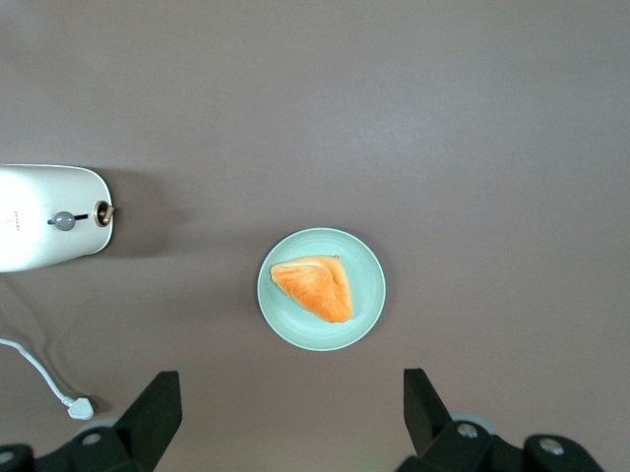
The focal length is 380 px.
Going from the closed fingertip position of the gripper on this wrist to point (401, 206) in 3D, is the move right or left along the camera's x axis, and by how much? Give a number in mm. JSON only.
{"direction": "right", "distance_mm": 137}

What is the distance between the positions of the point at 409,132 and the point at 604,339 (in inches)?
18.47

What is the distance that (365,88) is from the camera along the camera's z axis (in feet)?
1.856

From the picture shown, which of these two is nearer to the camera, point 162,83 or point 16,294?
point 162,83

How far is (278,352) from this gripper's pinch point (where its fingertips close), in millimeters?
500

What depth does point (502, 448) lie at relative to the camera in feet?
0.311

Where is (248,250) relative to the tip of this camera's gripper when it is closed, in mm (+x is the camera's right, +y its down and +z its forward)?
(-103, -32, 451)

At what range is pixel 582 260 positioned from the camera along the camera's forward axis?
59.8cm

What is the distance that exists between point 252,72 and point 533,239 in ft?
1.657

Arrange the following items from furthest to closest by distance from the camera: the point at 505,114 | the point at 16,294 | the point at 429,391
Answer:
1. the point at 16,294
2. the point at 505,114
3. the point at 429,391

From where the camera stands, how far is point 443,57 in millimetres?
557

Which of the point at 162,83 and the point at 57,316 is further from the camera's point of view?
the point at 57,316

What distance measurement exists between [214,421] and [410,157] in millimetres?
552

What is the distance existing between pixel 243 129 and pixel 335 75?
16.0 cm

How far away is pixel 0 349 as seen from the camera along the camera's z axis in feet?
2.108

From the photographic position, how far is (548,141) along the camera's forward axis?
57.1 centimetres

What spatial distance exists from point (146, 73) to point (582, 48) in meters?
0.648

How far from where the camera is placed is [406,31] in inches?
21.76

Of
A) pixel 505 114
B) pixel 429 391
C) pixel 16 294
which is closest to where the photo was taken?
pixel 429 391

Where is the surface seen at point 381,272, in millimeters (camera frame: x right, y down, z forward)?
(96, 56, 590)

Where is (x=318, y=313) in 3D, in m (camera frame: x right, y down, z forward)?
(-0.002, 0.118, 0.586)

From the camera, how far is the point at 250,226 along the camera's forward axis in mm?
601

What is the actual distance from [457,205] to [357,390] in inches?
13.71

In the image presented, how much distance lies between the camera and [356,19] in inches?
21.70

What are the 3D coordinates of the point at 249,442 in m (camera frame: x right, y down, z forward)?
(-0.122, 0.361, 0.658)

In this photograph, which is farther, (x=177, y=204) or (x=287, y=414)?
(x=287, y=414)

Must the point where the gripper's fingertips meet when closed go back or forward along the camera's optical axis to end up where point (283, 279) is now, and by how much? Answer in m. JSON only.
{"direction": "forward", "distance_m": 0.425}
